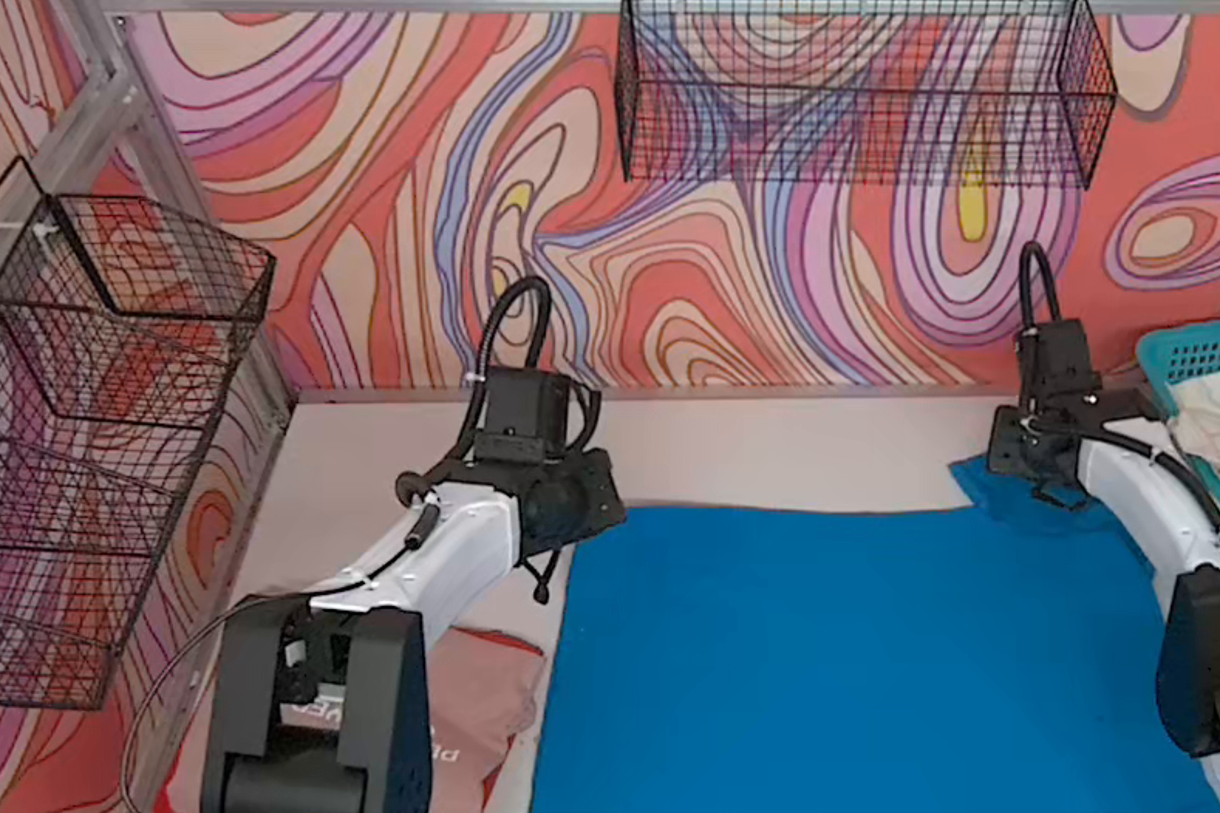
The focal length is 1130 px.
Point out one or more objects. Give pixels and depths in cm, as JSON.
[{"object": "aluminium corner frame post", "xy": [178, 153], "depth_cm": 103.0}]
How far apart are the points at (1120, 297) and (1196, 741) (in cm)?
60.0
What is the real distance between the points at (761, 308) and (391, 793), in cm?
77.1
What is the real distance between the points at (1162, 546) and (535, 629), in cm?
55.6
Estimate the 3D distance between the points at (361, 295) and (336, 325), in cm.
5.5
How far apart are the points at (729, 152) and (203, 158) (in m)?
0.486
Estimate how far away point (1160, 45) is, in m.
0.999
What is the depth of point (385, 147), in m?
1.054
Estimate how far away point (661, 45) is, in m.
0.994
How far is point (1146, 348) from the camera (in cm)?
114.5
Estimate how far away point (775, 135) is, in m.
1.068
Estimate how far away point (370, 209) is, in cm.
110.2
